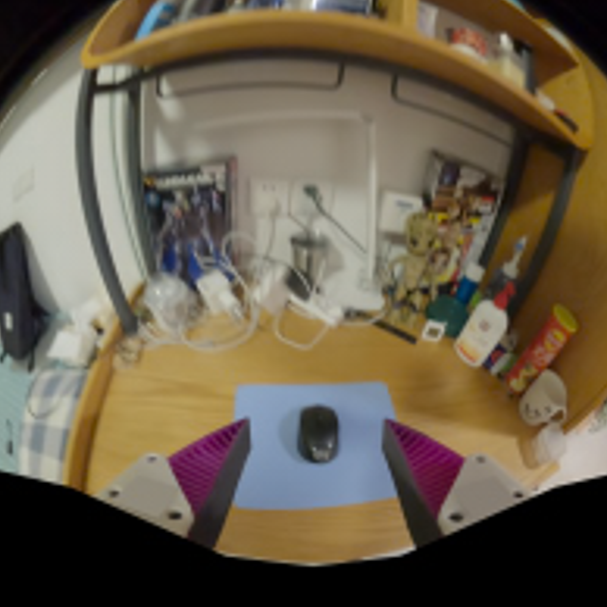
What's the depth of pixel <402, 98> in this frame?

408 mm

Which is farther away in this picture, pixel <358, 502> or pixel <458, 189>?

pixel <458, 189>

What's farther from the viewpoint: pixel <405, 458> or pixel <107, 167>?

pixel <107, 167>

